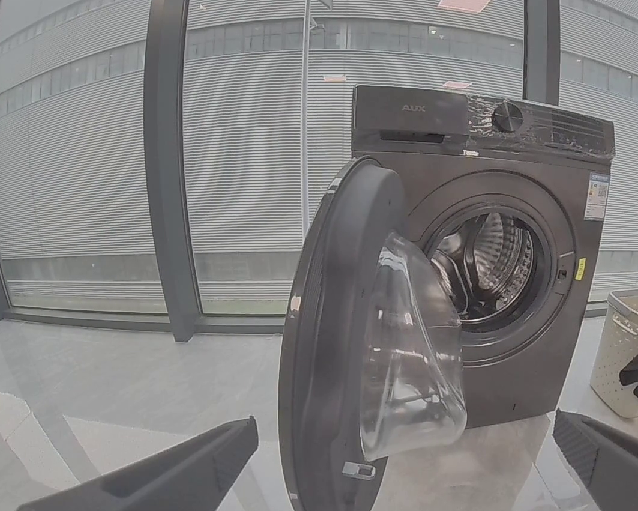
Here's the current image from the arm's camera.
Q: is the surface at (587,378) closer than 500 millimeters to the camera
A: No
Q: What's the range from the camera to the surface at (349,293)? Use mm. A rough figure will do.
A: Roughly 219 millimeters from the viewpoint.
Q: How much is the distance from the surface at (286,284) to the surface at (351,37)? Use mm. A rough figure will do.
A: They're about 1028 millimeters apart.
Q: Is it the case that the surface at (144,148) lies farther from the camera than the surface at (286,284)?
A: No
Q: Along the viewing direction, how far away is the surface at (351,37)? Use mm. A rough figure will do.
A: That's 1052 millimeters.
